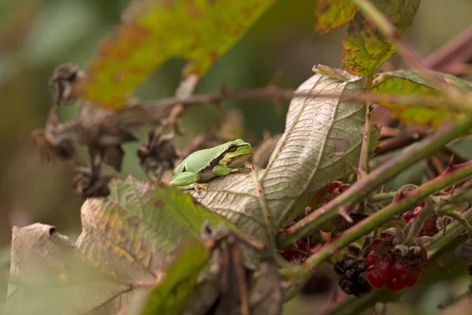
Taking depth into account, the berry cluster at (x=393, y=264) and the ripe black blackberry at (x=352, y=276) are 1.2 in apart.
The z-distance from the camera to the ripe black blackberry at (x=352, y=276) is 14.5 in.
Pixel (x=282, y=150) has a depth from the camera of 14.2 in.
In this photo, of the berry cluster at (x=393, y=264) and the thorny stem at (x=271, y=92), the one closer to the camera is the thorny stem.
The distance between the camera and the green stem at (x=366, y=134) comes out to 13.5 in.
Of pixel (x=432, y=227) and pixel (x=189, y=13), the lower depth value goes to pixel (x=189, y=13).
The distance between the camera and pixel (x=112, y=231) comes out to 13.0 in.
